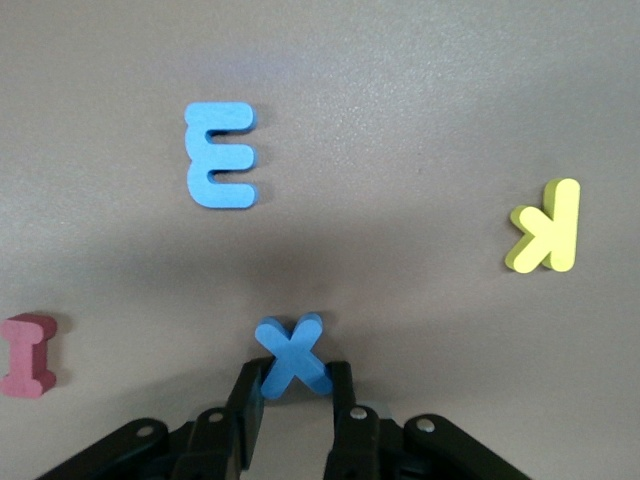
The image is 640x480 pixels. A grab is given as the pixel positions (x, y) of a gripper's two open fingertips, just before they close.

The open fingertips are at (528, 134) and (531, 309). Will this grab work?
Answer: Yes

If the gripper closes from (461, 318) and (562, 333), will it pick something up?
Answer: No

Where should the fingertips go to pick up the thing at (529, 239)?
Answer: [[484, 208], [599, 241]]

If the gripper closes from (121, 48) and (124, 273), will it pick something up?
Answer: No

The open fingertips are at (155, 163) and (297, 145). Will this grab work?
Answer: Yes

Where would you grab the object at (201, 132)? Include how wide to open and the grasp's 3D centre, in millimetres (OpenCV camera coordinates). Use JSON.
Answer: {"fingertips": [[162, 158], [288, 158]], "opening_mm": 46, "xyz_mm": [-35, -31, 141]}

